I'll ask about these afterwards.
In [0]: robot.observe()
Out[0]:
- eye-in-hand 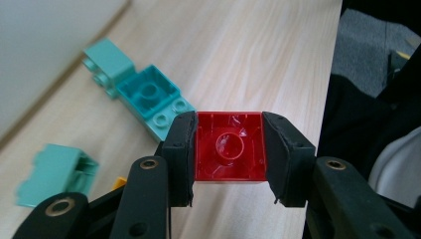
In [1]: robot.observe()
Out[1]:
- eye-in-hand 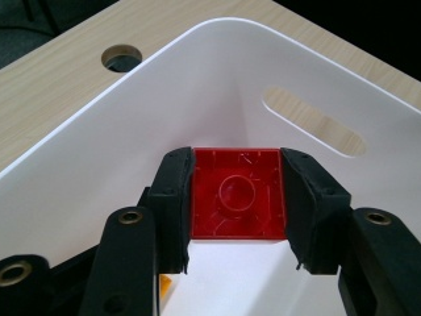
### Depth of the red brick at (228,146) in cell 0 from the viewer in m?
0.093

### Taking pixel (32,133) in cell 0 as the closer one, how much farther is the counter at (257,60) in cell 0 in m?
0.055

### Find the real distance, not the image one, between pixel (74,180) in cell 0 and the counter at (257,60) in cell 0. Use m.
0.172

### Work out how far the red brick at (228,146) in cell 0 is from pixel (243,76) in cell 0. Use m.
0.113

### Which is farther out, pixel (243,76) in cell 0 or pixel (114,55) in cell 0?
pixel (243,76) in cell 0

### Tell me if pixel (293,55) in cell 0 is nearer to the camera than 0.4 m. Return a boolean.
true

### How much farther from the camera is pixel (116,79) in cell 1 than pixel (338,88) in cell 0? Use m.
0.062

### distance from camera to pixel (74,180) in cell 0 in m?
0.121

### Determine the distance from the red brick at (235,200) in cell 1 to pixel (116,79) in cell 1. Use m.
0.294

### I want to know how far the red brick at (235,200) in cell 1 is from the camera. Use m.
0.098

